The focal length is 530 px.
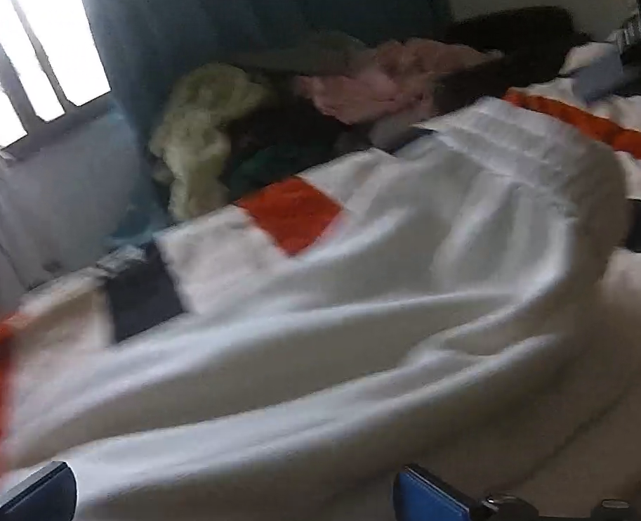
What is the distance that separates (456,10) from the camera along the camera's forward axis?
201.1 cm

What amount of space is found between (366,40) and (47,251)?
1395 millimetres

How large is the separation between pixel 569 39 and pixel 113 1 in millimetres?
1436

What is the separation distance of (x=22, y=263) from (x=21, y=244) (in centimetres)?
6.4

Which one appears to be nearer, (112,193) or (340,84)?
(340,84)

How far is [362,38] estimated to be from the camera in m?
1.888

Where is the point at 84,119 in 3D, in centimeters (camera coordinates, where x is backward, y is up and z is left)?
(-163.9, 51.3, 79.0)

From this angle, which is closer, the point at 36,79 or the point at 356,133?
the point at 356,133

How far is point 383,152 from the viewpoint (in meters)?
0.682

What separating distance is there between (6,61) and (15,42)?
0.078 m

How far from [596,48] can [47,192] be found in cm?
159.1

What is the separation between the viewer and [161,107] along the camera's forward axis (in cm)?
156.8

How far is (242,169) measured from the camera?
1.284 m

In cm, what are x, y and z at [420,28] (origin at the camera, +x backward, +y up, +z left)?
(-198.1, 95.6, -43.0)

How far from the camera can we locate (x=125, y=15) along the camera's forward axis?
1.479 metres

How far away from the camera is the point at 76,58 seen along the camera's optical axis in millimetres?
1629

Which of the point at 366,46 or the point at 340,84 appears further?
the point at 366,46

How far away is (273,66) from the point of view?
1.538 m

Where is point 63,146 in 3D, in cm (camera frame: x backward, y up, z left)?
(-156.1, 40.5, 82.9)

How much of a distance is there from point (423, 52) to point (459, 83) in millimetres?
282

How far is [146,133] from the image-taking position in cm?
155.4
